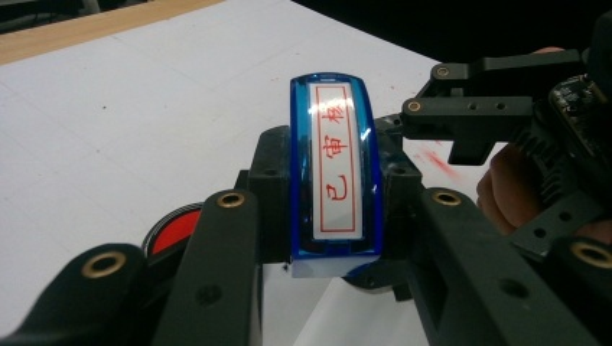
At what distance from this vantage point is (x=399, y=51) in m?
0.451

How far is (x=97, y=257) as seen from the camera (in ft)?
0.200

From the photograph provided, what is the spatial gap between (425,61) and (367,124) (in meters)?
0.406

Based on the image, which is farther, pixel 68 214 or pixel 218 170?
pixel 218 170

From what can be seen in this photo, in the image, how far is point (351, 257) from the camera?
86 millimetres

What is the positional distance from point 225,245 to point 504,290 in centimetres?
5.2

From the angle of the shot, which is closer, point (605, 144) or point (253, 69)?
point (605, 144)

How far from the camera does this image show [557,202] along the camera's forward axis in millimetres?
108

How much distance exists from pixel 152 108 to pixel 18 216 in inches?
5.06

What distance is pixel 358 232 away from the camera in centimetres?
8.6

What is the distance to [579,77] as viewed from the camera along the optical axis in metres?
0.122

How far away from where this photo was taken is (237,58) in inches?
14.32

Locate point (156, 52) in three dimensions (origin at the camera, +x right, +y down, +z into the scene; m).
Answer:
(-0.164, -0.133, 0.343)

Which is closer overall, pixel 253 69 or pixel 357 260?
pixel 357 260

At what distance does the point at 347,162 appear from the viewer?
0.292 feet

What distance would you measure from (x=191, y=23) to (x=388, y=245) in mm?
418

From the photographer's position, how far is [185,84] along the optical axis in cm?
31.2

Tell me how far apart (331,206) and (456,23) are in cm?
57.8

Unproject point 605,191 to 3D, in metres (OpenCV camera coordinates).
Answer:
(0.101, 0.006, 0.105)

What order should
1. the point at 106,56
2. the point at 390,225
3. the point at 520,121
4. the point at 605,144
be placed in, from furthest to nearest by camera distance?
the point at 106,56 → the point at 520,121 → the point at 605,144 → the point at 390,225

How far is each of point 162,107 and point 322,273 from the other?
0.246 m

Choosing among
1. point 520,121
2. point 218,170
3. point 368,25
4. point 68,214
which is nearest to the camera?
point 520,121

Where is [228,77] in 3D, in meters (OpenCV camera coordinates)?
(-0.081, -0.102, 0.333)
